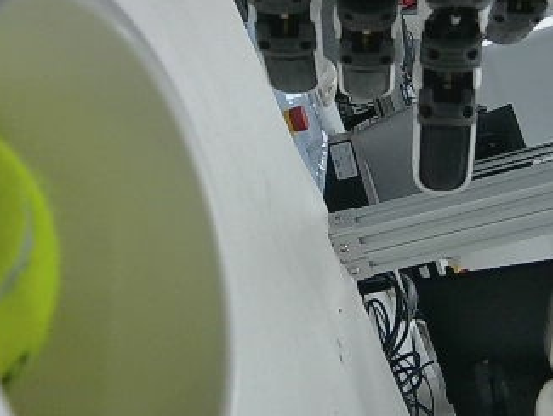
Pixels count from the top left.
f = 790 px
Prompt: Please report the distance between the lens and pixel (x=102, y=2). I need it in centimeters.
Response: roughly 16.7 cm

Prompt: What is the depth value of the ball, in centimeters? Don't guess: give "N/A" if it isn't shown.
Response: roughly 16.0 cm

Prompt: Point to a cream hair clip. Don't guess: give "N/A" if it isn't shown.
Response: N/A

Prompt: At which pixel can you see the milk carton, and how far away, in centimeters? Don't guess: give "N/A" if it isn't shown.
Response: N/A

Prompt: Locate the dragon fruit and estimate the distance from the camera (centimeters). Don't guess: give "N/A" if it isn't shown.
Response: N/A

